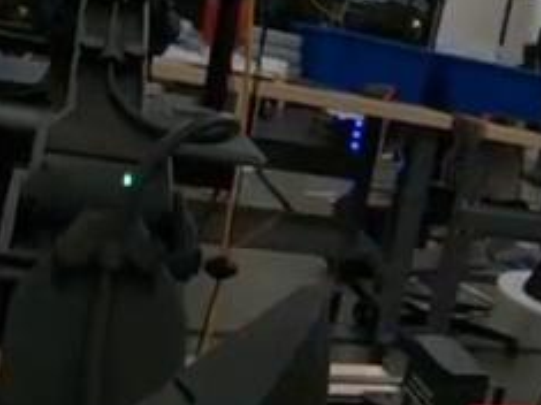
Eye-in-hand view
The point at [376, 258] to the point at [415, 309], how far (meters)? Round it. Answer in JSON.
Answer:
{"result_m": 0.3}
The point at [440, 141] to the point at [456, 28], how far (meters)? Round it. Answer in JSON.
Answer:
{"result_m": 2.8}
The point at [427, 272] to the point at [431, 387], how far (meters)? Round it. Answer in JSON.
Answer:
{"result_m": 2.6}
